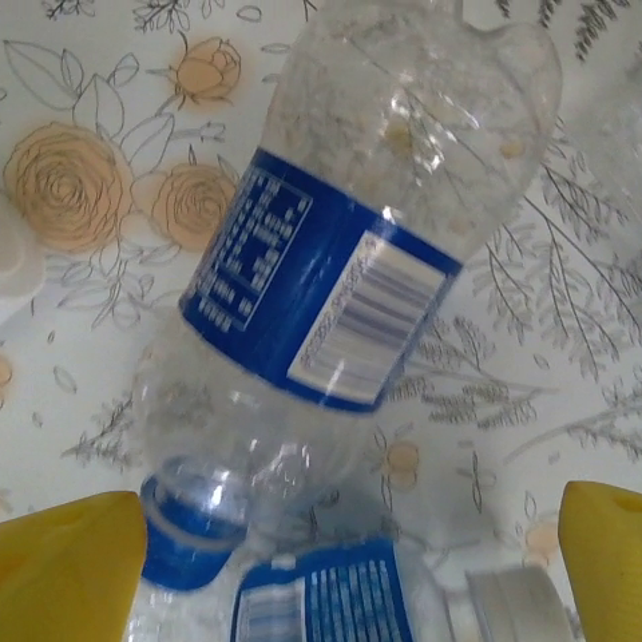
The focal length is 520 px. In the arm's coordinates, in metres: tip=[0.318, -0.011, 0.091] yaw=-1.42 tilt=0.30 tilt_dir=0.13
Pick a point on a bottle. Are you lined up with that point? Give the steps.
Bottle: pixel (281, 380)
Spot straight below the gripper: (344, 392)
Error right in the image ≈ -0.014 m
Error up in the image ≈ 0.018 m
Image right, in the arm's axes = (cos(yaw), sin(yaw)) = (cos(-1.42), sin(-1.42)) = (0.150, -0.989)
Image up, in the arm's axes = (-sin(yaw), cos(yaw)) = (0.989, 0.150)
Move = error right · image right + error up · image up = -0.014 · (0.150, -0.989) + 0.018 · (0.989, 0.150) = (0.016, 0.017) m
New position = tip + move = (0.318, -0.011) + (0.016, 0.017) = (0.334, 0.006) m
Length of the move = √(0.016² + 0.017²) = 0.023 m
Lined up (within 0.02 m)? 0.023 ≥ 0.02, so no
